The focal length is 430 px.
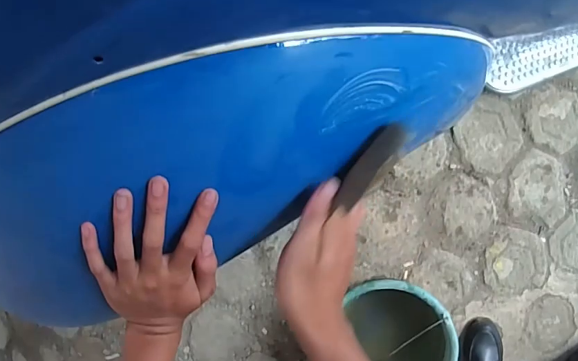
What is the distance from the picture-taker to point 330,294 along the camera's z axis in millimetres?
330

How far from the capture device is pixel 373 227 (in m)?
1.010

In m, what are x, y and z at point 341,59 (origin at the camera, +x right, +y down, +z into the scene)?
(0.037, -0.091, 0.307)

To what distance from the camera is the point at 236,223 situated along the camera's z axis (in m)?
0.350

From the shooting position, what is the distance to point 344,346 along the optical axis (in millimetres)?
318

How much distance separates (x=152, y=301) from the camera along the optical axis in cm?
33.8

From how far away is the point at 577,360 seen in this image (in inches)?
33.58

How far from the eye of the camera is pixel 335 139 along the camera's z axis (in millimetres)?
336

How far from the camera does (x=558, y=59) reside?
0.728 meters

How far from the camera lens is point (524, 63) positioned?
2.418ft
